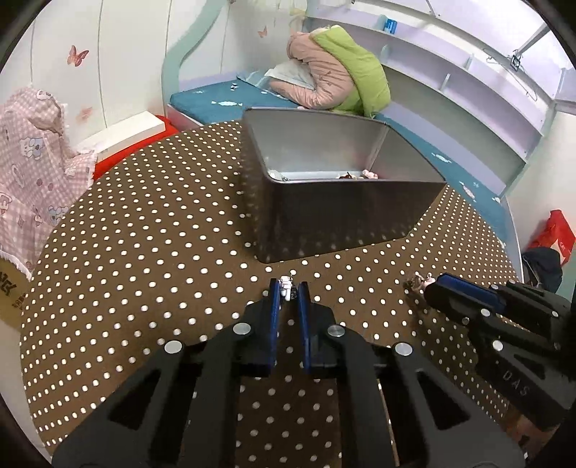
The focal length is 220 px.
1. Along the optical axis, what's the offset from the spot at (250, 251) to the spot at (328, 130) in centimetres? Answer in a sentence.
Along the optical axis, the spot at (328, 130) is offset behind the spot at (250, 251) by 3.0 centimetres.
